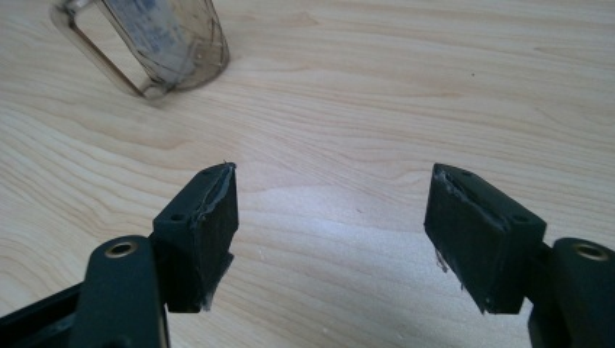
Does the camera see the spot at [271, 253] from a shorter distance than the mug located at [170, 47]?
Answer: Yes.
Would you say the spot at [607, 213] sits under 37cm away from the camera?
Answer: Yes.
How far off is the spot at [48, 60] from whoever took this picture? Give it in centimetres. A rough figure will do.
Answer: The spot at [48, 60] sits about 33cm away.
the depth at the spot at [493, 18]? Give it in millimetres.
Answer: Depth: 252mm.
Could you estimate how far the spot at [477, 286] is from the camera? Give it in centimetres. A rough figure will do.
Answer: The spot at [477, 286] sits about 8cm away.
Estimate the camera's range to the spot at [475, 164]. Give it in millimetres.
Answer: About 177mm from the camera.
